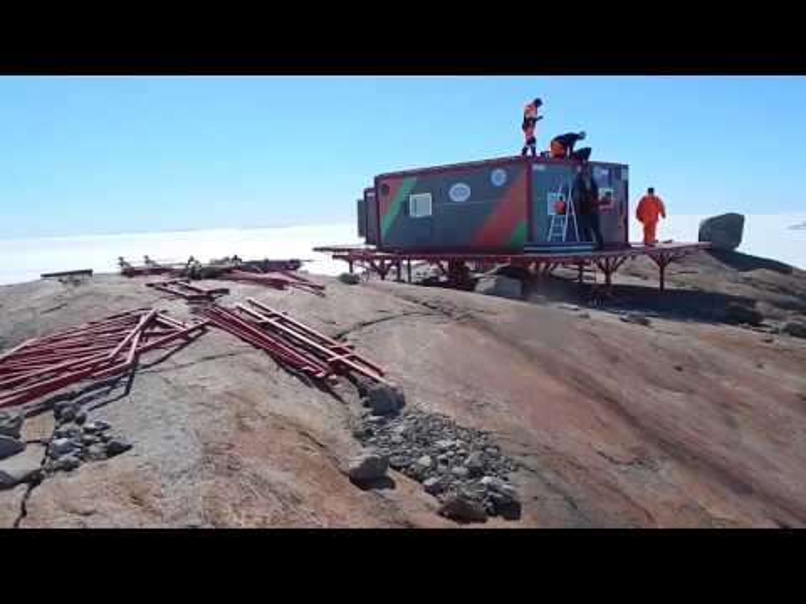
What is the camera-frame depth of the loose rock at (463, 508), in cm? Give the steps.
Edge pixels: (439, 501), (487, 516)
Physical size across the line of sight ~ 38.9 cm
Size in pixels = sqrt((487 - 439)**2 + (516 - 501)**2) = 50 px
Focal length ~ 650 px
Distance from the camera = focal length * physical size / size in pixels = 650 * 38.9 / 50 = 505.7 cm
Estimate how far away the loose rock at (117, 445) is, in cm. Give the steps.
Edge pixels: (104, 452), (131, 443)
Physical size across the line of sight ~ 22.4 cm
Size in pixels = sqrt((131 - 104)**2 + (452 - 443)**2) = 28 px
Distance from the camera = focal length * physical size / size in pixels = 650 * 22.4 / 28 = 520.0 cm
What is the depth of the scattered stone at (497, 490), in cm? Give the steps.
Edge pixels: (479, 482), (519, 497)
Physical size across the line of sight ~ 35.5 cm
Size in pixels = sqrt((519 - 479)**2 + (497 - 482)**2) = 43 px
Distance from the camera = focal length * physical size / size in pixels = 650 * 35.5 / 43 = 536.6 cm
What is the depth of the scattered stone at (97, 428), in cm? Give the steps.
Edge pixels: (82, 427), (111, 427)
Physical size across the line of sight ~ 25.1 cm
Size in pixels = 111 - 82 = 29 px
Distance from the camera = focal length * physical size / size in pixels = 650 * 25.1 / 29 = 562.6 cm
